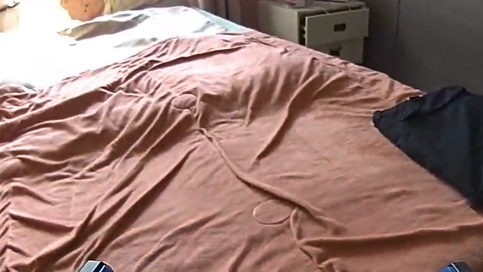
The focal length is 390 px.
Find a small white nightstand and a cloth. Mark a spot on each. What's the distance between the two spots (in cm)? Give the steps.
Small white nightstand: at (333, 27), depth: about 167.6 cm
Cloth: at (480, 144), depth: about 53.8 cm
Difference across the image: about 54.9 cm
Depth difference = 167.6 - 53.8 = 113.8 cm
Distance = sqrt(difference across the image^2 + depth difference^2) = sqrt(54.9^2 + 113.8^2) = 126.4 cm
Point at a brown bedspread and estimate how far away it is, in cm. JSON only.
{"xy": [274, 243], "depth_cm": 44.4}
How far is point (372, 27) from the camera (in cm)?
177.3
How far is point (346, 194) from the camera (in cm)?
51.5
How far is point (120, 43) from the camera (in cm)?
115.6
